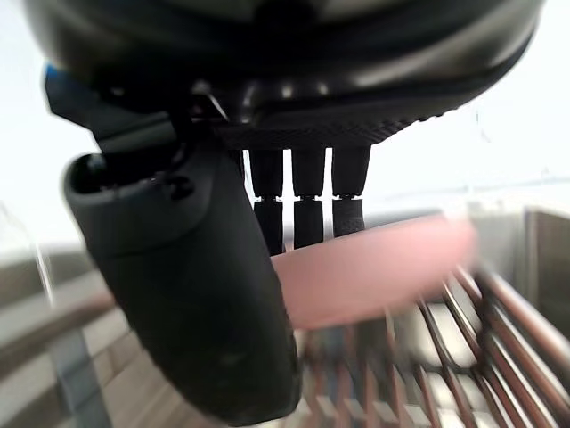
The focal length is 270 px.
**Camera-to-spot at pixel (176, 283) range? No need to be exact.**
Its depth is about 5 centimetres.

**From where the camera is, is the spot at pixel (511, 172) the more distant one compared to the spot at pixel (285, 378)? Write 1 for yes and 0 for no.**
1

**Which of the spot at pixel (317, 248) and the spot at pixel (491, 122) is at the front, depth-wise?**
Looks like the spot at pixel (317, 248).

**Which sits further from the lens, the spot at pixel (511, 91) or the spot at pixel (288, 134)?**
The spot at pixel (511, 91) is the more distant one.

